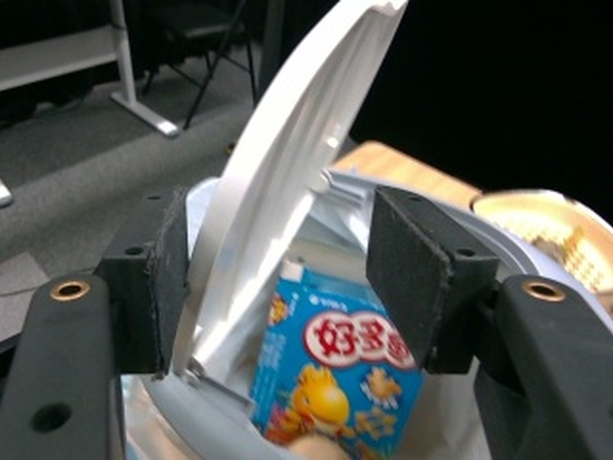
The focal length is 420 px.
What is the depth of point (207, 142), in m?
1.923
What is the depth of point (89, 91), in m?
2.201
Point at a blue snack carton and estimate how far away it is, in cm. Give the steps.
Pixel: (336, 384)
Opposite edges: (262, 348), (419, 386)
Size in the image = sqrt((419 - 262)^2 + (386 - 348)^2) = 162 px
Real size: about 10.6 cm
Distance from the camera = focal length * real size / size in the image = 420 * 10.6 / 162 = 27.5 cm
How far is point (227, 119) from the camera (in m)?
2.091
